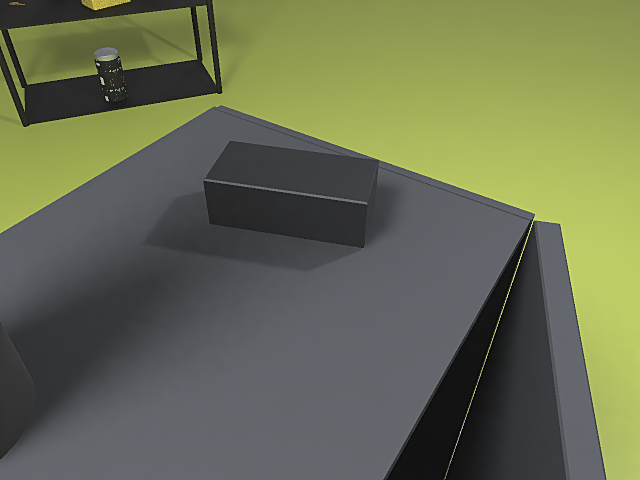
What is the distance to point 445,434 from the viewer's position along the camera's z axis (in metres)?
0.462

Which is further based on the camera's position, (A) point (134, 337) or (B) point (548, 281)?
(B) point (548, 281)

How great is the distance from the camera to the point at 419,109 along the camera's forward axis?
1541mm

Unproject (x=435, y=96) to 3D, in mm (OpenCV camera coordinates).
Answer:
(334, -415, 1601)

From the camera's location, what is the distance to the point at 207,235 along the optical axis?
0.291m

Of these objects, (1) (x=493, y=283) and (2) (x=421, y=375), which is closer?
(2) (x=421, y=375)

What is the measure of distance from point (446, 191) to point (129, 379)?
0.656ft

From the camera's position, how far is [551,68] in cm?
175.7

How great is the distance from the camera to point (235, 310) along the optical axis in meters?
0.252

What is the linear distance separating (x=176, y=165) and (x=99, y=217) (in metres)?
0.061

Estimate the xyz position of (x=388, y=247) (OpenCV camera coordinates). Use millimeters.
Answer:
(35, 4, 286)

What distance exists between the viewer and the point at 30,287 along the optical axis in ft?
0.858

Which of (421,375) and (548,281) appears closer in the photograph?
(421,375)

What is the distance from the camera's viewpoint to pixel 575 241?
112.6 centimetres

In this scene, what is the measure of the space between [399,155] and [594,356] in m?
0.655

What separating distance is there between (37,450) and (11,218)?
1.108m

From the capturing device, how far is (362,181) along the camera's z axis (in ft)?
0.914

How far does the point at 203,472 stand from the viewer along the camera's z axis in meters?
0.195

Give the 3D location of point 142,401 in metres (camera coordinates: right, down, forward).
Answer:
(-0.069, 0.063, 0.216)

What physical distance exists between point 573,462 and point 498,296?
6.12 inches

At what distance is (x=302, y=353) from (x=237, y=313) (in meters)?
0.037
